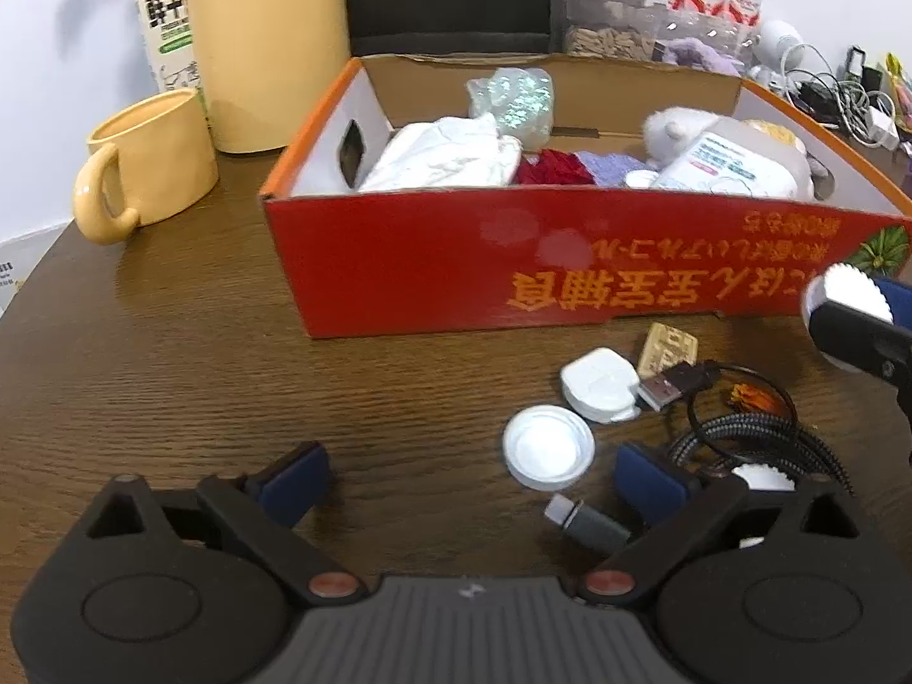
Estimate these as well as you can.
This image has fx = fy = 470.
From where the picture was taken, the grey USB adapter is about 13 cm away.
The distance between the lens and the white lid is 15 cm.
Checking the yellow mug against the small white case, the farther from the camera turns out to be the yellow mug.
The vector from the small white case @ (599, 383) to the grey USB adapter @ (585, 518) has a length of 6 cm.
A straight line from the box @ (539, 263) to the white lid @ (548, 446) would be 7 cm long.
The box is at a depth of 18 cm.
